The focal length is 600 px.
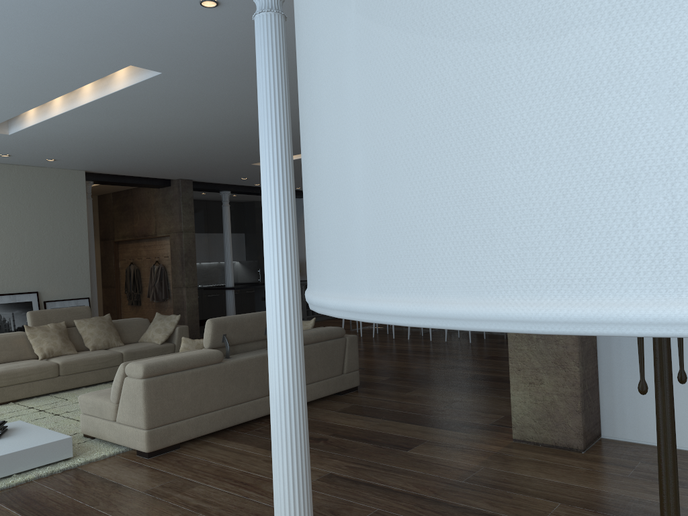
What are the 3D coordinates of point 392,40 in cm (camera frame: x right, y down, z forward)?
(3, -14, 38)

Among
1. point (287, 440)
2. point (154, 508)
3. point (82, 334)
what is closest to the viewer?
point (287, 440)

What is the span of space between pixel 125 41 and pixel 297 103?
216cm

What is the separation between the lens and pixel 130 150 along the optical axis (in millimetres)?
7995

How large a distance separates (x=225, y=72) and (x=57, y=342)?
165 inches

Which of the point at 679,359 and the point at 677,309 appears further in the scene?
the point at 679,359

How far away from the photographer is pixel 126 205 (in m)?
12.0

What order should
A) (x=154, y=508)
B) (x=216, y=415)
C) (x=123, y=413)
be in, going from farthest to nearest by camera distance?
1. (x=216, y=415)
2. (x=123, y=413)
3. (x=154, y=508)

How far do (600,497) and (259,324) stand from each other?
317 cm

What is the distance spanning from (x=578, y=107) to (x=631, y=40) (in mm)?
38

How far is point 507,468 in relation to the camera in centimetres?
384

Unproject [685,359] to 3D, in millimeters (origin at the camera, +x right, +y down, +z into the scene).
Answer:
(2301, 681, 4013)

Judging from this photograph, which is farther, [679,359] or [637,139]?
[679,359]

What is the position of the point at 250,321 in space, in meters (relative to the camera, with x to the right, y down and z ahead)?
(-0.84, 0.58, 5.40)

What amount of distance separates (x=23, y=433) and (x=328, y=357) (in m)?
2.70

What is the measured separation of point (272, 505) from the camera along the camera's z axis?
344 centimetres

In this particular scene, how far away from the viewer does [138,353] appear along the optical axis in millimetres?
7596

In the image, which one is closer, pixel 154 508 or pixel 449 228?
pixel 449 228

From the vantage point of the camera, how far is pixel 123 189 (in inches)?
466

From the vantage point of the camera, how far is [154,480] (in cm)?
393

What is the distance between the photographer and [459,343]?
9.25 metres

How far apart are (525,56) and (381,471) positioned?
3894 millimetres

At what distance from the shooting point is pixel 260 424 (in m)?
5.18
